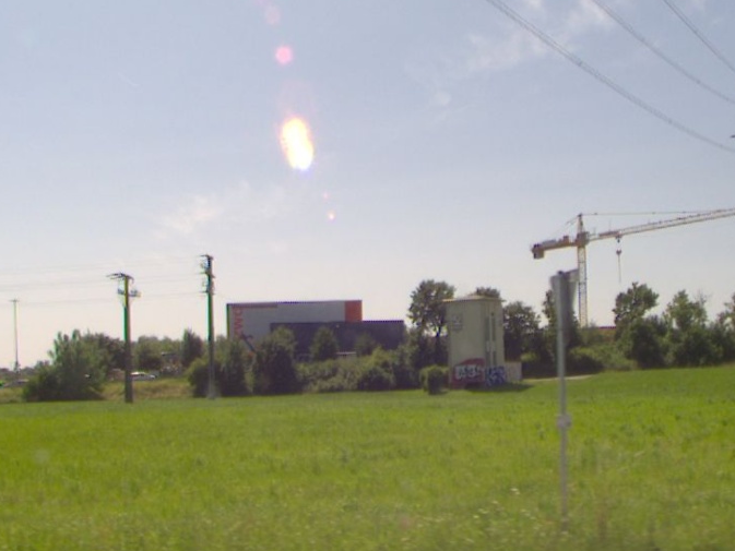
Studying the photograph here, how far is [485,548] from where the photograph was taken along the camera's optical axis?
9593 millimetres

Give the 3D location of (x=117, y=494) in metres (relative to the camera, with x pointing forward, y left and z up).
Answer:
(18.40, 4.35, -3.66)

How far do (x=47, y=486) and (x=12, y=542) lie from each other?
345 inches

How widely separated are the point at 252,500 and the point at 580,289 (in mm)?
8259

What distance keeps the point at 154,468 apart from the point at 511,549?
16084 millimetres

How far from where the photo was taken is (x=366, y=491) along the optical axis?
18406mm

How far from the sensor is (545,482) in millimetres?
19401

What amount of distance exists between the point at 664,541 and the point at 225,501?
8639 millimetres

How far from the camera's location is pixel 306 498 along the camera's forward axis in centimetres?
1782

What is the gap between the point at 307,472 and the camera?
73.5 feet

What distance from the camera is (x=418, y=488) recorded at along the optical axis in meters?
18.9

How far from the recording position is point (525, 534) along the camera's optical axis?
422 inches

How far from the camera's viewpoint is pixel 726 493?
1815 cm

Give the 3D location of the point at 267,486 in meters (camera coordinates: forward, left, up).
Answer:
(19.38, 1.84, -3.70)

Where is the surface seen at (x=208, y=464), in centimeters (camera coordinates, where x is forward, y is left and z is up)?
(2488, 374, -426)

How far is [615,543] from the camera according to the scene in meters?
10.5
